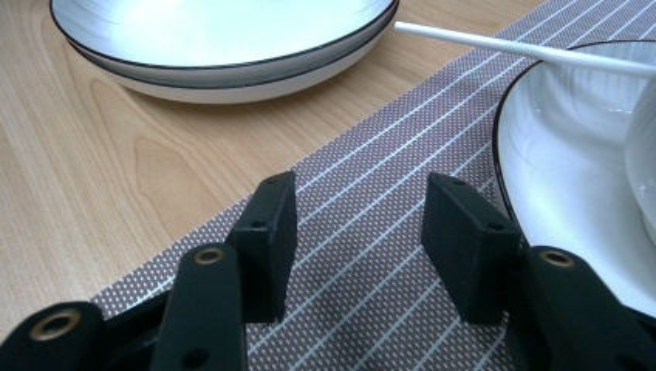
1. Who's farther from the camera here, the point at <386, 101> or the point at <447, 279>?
The point at <386, 101>.
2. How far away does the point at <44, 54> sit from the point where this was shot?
20.1 centimeters.
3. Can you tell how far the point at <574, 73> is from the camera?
15.2 centimeters.
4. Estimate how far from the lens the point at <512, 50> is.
14.3 centimeters.
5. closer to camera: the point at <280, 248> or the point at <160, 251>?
The point at <280, 248>.
